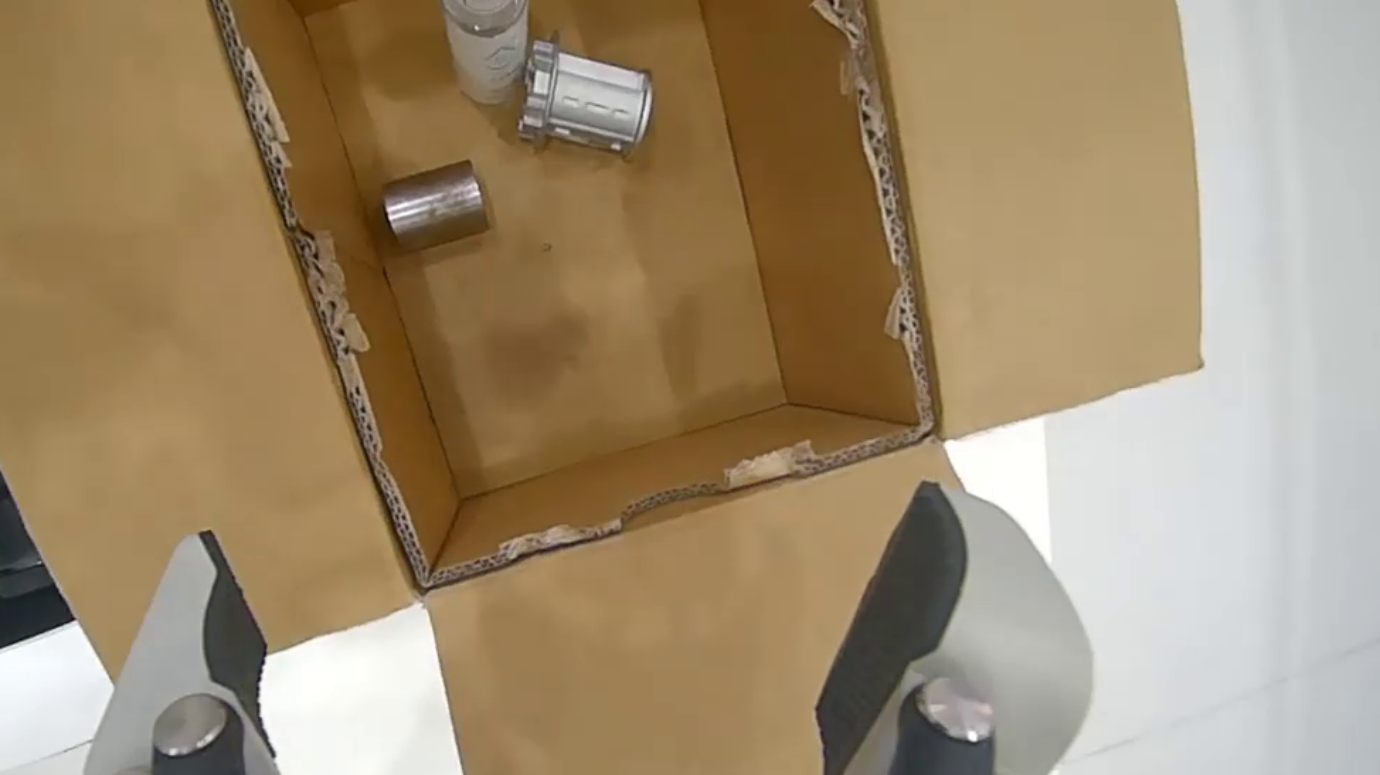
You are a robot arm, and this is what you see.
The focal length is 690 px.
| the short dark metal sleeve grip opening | 3.9 cm |
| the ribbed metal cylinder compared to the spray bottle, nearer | the spray bottle |
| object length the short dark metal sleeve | 5.5 cm |
